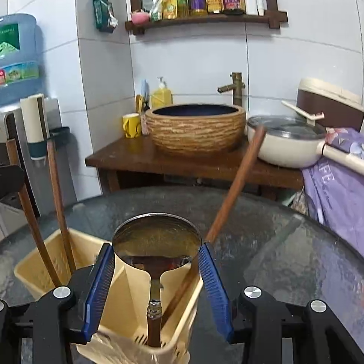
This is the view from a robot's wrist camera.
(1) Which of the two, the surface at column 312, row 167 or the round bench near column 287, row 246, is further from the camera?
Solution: The surface at column 312, row 167
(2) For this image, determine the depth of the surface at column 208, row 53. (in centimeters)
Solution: About 97.4 cm
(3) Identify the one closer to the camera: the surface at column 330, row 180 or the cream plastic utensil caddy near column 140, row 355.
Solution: The cream plastic utensil caddy near column 140, row 355
